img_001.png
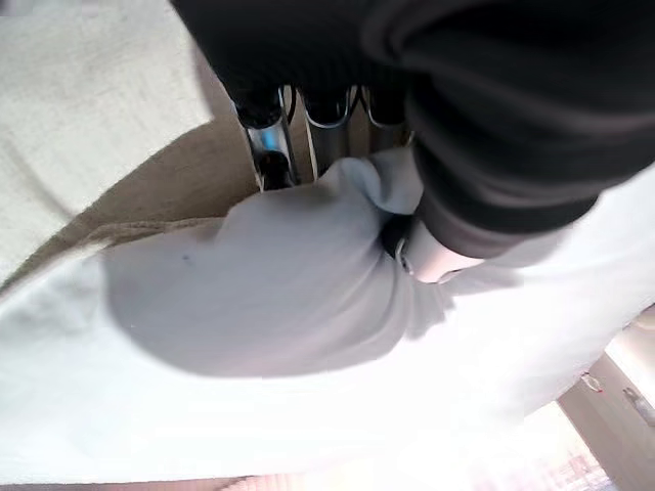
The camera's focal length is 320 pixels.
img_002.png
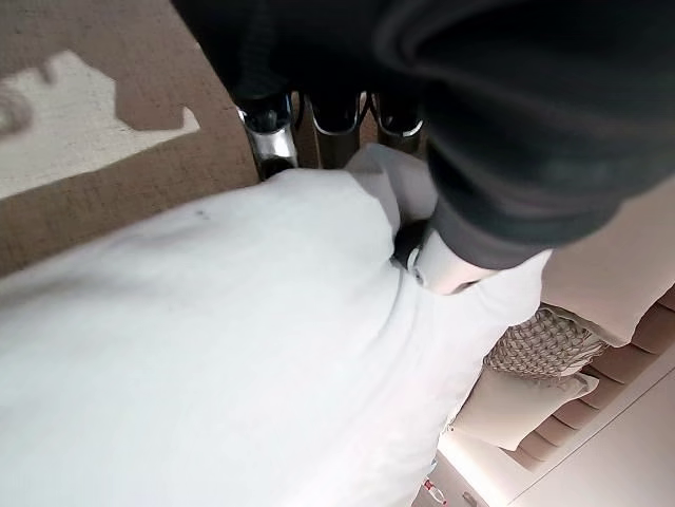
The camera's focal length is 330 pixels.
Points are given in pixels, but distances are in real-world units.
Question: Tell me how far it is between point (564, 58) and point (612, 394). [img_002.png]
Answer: approximately 130.9 cm

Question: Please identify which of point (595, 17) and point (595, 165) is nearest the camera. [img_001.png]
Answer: point (595, 17)

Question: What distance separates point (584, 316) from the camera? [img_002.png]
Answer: approximately 86.1 cm

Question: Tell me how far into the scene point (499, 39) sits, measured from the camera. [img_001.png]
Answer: approximately 10.9 cm

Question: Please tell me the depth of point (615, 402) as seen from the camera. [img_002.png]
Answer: approximately 106.0 cm

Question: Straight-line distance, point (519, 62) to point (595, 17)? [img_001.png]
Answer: approximately 2.2 cm

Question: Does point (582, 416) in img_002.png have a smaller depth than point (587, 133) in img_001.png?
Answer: no

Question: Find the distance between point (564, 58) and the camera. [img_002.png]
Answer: approximately 10.8 cm

